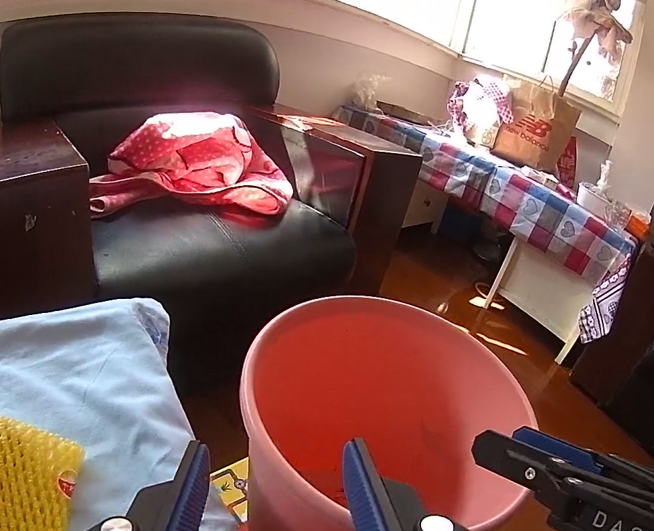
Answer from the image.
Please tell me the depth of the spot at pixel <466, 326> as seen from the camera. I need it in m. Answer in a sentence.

The camera's distance to the spot at pixel <466, 326> comes out to 1.379 m.

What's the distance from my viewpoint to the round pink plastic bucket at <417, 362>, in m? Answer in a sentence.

Measured from the camera, the round pink plastic bucket at <417, 362> is 0.373 m away.

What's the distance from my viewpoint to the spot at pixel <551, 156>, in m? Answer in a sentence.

Measured from the camera, the spot at pixel <551, 156> is 1.554 m away.

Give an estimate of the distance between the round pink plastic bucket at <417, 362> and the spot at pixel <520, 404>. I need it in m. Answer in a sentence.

The actual distance between the round pink plastic bucket at <417, 362> and the spot at pixel <520, 404> is close to 0.110 m.

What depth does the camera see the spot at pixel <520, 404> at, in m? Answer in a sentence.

The picture puts the spot at pixel <520, 404> at a depth of 0.290 m.

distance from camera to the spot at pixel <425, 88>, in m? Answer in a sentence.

The range from the camera to the spot at pixel <425, 88> is 2.051 m.

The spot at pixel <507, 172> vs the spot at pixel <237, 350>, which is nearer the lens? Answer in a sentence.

The nearer to the camera, of the spot at pixel <507, 172> and the spot at pixel <237, 350>, is the spot at pixel <237, 350>.

